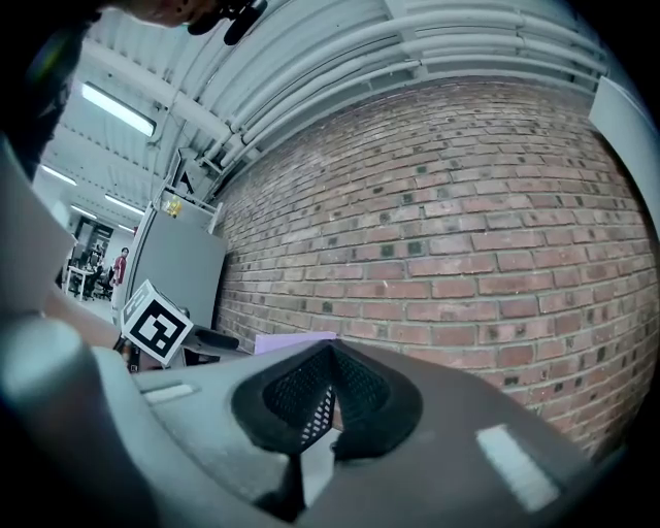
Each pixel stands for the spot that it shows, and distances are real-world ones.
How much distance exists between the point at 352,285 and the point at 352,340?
0.171m

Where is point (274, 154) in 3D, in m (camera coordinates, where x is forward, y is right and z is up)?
(1.218, -0.517, 1.001)

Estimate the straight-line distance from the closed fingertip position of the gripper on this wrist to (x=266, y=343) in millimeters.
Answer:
241

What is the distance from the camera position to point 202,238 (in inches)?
31.42

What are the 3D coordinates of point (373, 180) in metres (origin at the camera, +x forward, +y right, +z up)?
(0.560, 0.168, 0.322)

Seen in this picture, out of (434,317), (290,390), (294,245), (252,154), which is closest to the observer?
(290,390)

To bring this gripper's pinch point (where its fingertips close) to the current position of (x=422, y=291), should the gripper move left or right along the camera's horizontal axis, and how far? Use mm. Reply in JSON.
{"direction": "right", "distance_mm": 250}

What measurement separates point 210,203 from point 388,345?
2930mm

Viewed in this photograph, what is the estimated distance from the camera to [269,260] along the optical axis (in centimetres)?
74.8

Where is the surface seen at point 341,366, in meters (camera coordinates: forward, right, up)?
(0.091, 0.007, -0.068)

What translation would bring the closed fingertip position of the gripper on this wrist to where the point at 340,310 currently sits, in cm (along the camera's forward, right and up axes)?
(37.6, 3.8, -10.0)

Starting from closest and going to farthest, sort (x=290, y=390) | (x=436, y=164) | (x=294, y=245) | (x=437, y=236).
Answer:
(x=290, y=390)
(x=437, y=236)
(x=436, y=164)
(x=294, y=245)

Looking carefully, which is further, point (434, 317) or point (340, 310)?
point (340, 310)

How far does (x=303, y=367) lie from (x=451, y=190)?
0.587 metres

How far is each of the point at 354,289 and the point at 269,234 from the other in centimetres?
58.1

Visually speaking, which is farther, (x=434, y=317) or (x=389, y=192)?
(x=389, y=192)

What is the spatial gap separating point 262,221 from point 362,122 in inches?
33.74

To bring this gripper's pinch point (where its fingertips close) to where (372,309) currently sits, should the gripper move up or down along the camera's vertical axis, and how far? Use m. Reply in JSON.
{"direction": "down", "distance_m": 0.084}

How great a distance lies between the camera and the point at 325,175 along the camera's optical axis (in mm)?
721

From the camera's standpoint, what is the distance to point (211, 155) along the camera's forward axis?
4.273ft

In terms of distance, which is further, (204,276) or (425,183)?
(204,276)

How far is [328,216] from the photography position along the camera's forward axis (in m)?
0.625

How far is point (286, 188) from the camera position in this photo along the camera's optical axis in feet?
2.890

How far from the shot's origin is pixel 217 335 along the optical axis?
24.7cm

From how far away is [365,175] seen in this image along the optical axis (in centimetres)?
58.9

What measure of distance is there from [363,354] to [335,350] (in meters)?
0.020

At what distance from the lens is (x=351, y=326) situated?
0.451 metres
